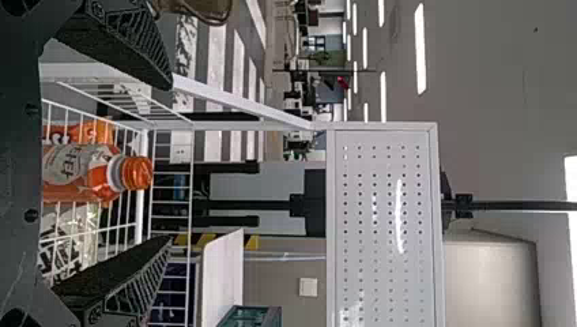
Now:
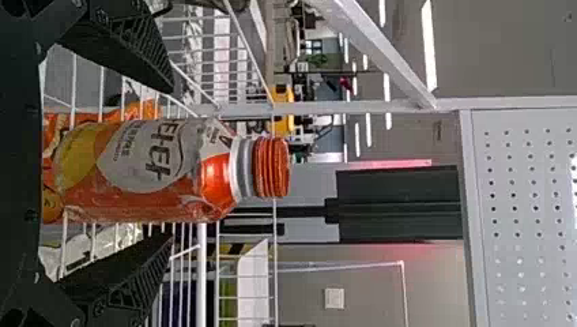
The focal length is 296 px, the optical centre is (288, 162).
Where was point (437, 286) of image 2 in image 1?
hidden
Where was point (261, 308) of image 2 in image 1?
[233, 291]
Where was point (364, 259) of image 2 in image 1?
hidden
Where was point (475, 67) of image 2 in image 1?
[460, 72]
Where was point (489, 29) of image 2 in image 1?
[473, 35]
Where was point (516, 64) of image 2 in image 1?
[494, 71]
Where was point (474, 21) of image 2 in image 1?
[460, 27]
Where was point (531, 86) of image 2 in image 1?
[505, 93]
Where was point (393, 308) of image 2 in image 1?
hidden
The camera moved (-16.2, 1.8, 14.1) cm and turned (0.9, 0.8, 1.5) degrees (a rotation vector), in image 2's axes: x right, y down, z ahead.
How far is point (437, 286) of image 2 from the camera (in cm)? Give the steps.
Match in image 1: hidden, so can't triangulate
Depth by eye ≈ 186.1 cm
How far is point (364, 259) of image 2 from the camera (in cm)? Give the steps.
Match in image 1: hidden, so can't triangulate
Depth by eye ≈ 193.5 cm
